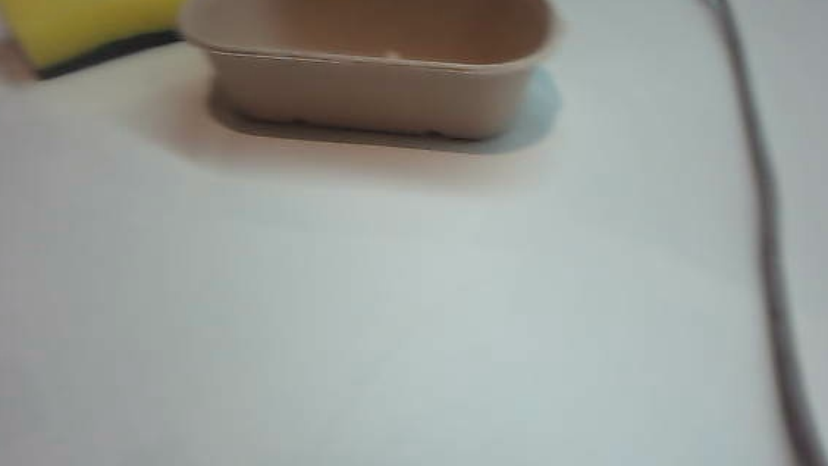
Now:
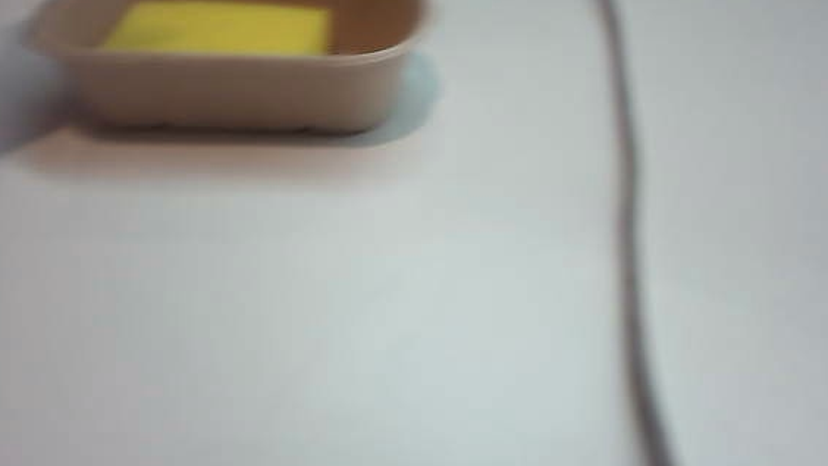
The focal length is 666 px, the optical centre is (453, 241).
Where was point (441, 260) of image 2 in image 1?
[566, 271]
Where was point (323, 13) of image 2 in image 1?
[452, 23]
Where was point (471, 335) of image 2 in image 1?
[599, 347]
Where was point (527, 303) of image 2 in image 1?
[654, 320]
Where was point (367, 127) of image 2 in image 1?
[491, 135]
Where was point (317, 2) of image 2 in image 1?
[446, 11]
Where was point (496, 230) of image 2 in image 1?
[621, 245]
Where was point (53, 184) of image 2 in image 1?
[198, 169]
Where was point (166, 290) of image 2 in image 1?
[305, 277]
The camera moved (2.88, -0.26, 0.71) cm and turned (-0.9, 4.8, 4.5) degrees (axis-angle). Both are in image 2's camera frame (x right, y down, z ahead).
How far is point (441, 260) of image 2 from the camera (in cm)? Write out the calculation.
Match in image 1: (566, 271)
Lens distortion: small
Without the rotation = (566, 271) rotated by (0.9, -4.8, -4.5) degrees = (511, 254)
Parallax in x = 511 - 441 = 70 px
Pixels from centre = 511 - 453 = 58 px
Depth = (focal length * move right - pixels from centre * move ahead) / parallax = (666 * 2.88 - 58 * 0.71) / 70 = (1918.08 - 41.18) / 70 = 1876.9 / 70 = 26.8 cm
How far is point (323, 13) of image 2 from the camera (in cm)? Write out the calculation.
Match in image 1: (452, 23)
Lens distortion: small
Without the rotation = (452, 23) rotated by (0.9, -4.8, -4.5) degrees = (378, 13)
Parallax in x = 378 - 323 = 55 px
Pixels from centre = 378 - 453 = -75 px
Depth = (focal length * move right - pixels from centre * move ahead) / parallax = (666 * 2.88 - (-75) * 0.71) / 55 = (1918.08 - (-53.25)) / 55 = 1971.33 / 55 = 35.8 cm
